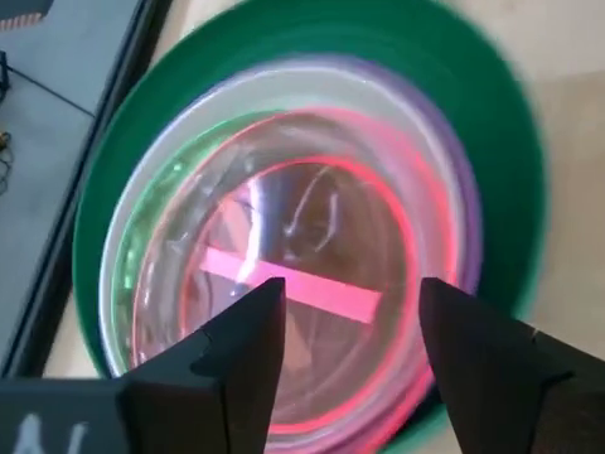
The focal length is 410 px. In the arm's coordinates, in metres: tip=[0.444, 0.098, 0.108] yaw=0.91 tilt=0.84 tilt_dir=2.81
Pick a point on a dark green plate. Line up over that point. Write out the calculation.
Dark green plate: pixel (517, 164)
Going straight down, the gripper lands at: (394, 337)
Gap right in the picture ≈ 0.056 m
Gap up in the picture ≈ 0.068 m
Picture right, in the arm's axes = (cos(yaw), sin(yaw)) = (cos(0.91), sin(0.91)) = (0.614, 0.790)
Picture up, in the arm's axes = (-sin(yaw), cos(yaw)) = (-0.790, 0.614)
Move = gap right * picture right + gap up * picture up = 0.056 * (0.614, 0.790) + 0.068 * (-0.790, 0.614) = (-0.019, 0.086) m
New position = tip + move = (0.444, 0.098) + (-0.019, 0.086) = (0.425, 0.184) m
Length of the move = sqrt((-0.019)^2 + 0.086^2) = 0.088 m
Already lined up (within 0.02 m)? 0.088 >= 0.02, so no
